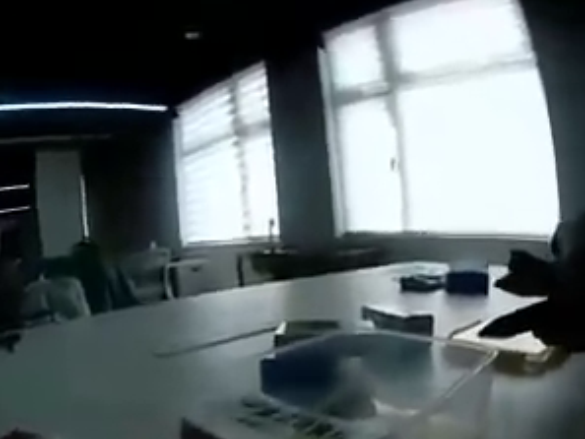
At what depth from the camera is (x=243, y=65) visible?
431.1 centimetres

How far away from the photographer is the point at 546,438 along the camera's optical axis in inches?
10.89

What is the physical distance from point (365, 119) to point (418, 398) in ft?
9.985

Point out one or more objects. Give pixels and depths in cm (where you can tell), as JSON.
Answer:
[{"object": "white medicine box", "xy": [282, 438], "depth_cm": 20.7}, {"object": "clear storage container", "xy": [392, 422]}, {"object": "bluish box", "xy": [316, 357]}]

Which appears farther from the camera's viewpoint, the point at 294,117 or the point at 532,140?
the point at 294,117

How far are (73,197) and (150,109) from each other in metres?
1.766

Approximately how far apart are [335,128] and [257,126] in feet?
3.434

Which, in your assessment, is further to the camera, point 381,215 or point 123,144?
point 123,144

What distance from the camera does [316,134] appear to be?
11.631 ft

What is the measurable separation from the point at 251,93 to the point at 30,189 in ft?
11.284

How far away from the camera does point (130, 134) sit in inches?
233.30

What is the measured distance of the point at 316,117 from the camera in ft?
11.646

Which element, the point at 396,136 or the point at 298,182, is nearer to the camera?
the point at 396,136

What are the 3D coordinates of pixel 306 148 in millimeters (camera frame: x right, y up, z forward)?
(124, 628, 3643)

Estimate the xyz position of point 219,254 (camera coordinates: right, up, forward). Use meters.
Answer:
(-0.818, -0.391, 4.652)

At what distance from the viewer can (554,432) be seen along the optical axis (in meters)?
0.283

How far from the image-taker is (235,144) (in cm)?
446.8

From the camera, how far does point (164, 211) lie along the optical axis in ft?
18.221
